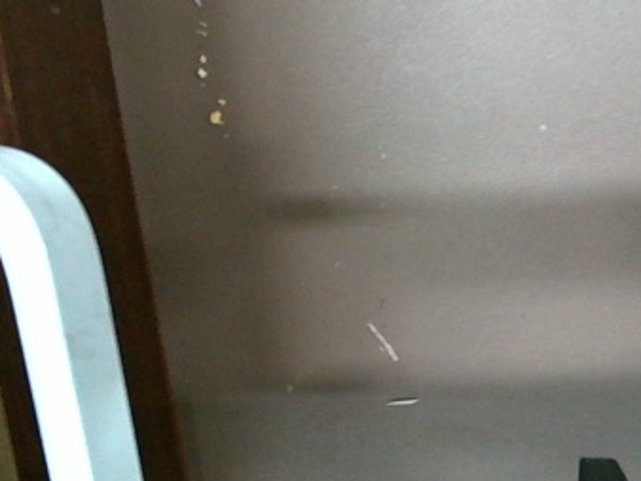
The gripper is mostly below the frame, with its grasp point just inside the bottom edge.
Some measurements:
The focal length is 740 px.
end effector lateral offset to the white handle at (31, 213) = Left 0.05m.
